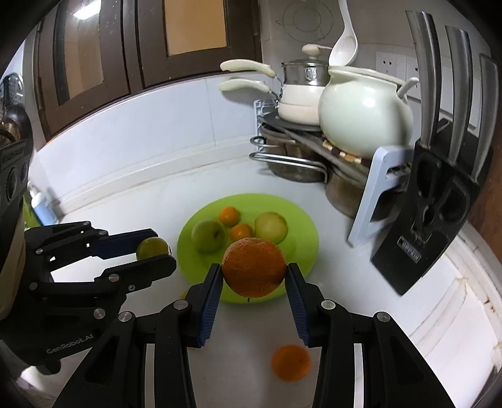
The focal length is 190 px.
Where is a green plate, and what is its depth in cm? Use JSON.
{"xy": [298, 247], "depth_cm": 28.1}
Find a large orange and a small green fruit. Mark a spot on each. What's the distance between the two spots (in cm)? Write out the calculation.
Large orange: pixel (253, 264), depth: about 10.8 cm
Small green fruit: pixel (208, 234), depth: about 27.0 cm
Gap across the image: about 6.4 cm
Depth gap = 27.0 - 10.8 = 16.2 cm
Distance = sqrt(gap across the image^2 + depth gap^2) = sqrt(6.4^2 + 16.2^2) = 17.4 cm
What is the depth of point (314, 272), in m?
0.26
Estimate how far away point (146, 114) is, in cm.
39.8
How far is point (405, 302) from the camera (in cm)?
19.5
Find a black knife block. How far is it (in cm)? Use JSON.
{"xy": [412, 245], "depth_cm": 18.3}
